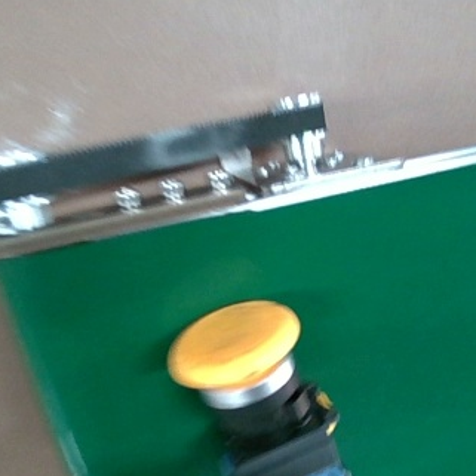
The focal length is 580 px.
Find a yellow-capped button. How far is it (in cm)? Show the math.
Position in the image: (238, 343)
Endpoints: (169, 369), (299, 325)
Size in the image = sqrt((299 - 169)^2 + (369 - 325)^2) = 137 px
True size: about 4.5 cm
Distance from the camera = focal length * true size / size in the image = 580 * 4.5 / 137 = 19.1 cm
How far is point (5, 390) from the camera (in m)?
0.248
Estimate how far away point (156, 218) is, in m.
0.176
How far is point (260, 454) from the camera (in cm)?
19.2
